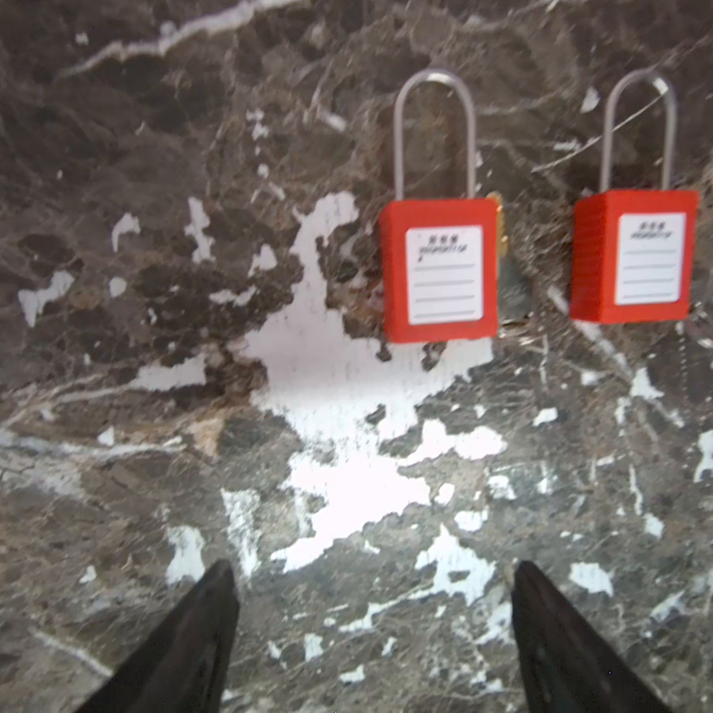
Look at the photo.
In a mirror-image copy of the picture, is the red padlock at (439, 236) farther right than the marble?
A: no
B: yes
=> A
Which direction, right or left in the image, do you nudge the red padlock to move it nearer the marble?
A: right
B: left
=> B
